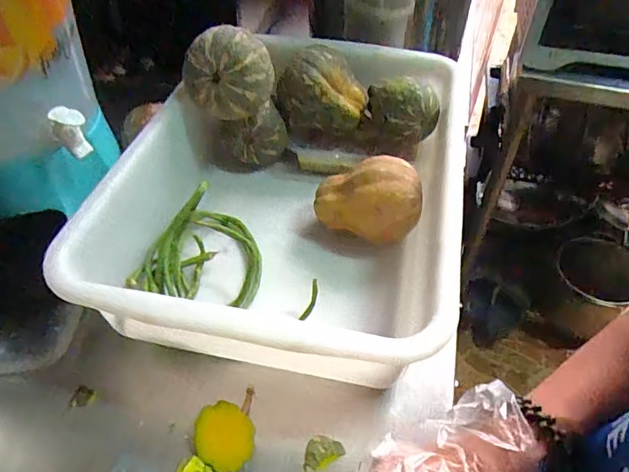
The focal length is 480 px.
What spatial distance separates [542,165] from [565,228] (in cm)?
22.3

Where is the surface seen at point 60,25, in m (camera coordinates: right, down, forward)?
(-0.252, -0.209, 0.473)

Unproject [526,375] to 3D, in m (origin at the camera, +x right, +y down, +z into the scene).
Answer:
(0.603, 0.396, 1.354)

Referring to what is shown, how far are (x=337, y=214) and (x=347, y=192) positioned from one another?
0.032 metres

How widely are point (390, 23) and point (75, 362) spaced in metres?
0.668

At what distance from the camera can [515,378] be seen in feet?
4.464

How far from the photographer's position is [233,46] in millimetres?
535

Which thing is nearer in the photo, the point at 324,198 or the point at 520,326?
the point at 324,198

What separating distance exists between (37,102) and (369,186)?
1.173 feet

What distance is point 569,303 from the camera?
1.400m

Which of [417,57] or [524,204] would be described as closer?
[417,57]

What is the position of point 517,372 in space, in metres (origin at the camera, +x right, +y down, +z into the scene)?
(0.581, 0.393, 1.367)

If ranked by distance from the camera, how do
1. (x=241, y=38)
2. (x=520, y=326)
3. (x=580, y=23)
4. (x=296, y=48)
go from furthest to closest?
(x=520, y=326) > (x=580, y=23) > (x=296, y=48) > (x=241, y=38)

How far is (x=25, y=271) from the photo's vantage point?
53.7cm

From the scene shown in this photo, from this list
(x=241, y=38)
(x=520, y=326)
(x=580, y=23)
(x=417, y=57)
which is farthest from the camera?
(x=520, y=326)

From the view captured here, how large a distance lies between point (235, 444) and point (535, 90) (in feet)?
2.931

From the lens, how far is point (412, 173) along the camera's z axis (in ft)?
1.820

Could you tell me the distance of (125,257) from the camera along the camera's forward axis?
52.0cm

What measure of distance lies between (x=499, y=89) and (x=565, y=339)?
744mm

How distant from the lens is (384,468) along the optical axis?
305 mm

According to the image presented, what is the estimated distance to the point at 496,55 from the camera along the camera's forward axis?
258.6 cm

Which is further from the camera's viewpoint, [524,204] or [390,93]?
[524,204]

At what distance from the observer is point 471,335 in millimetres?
1405
